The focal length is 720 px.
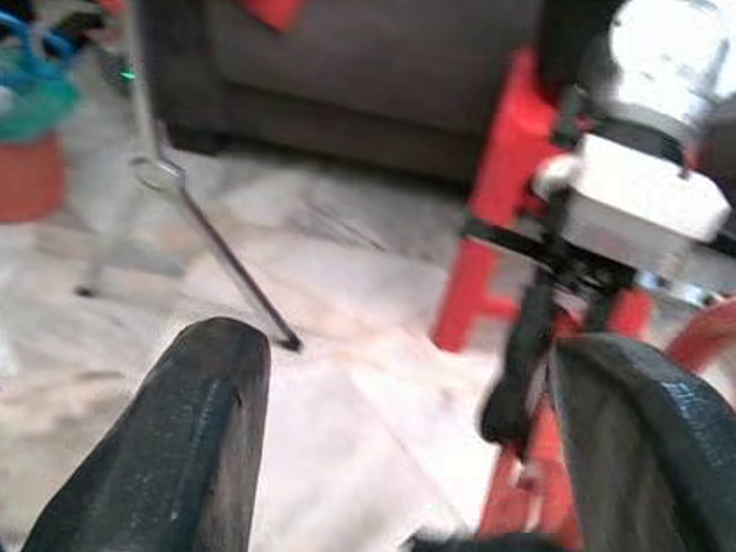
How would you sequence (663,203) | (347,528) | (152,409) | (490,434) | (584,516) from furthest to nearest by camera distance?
(347,528) → (490,434) → (663,203) → (584,516) → (152,409)

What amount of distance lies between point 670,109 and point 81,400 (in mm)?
994

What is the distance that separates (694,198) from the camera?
0.235 m

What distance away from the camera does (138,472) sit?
0.198 feet

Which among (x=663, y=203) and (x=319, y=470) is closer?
(x=663, y=203)

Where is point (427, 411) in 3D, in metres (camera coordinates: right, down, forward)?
(0.092, 0.213, 1.098)

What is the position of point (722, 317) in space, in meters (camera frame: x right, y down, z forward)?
(0.074, 0.009, 0.148)

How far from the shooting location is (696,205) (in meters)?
0.234

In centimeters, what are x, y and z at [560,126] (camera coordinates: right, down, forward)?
(8.7, -6.7, 32.4)

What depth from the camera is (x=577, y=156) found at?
0.256 metres

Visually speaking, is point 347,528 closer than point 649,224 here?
No

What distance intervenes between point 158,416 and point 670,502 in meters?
0.049

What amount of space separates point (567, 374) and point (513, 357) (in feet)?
0.697

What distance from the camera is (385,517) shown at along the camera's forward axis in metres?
0.970

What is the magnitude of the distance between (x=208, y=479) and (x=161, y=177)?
1.000m

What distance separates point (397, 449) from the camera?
1.045m

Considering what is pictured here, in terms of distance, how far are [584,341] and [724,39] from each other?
26.8 cm

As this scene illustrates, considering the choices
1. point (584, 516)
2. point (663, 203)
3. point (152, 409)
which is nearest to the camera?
point (152, 409)

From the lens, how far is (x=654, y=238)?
24.1cm

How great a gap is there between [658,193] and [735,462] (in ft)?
0.622

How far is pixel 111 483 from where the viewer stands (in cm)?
5.9

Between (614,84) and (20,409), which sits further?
(20,409)

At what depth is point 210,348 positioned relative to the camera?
83mm
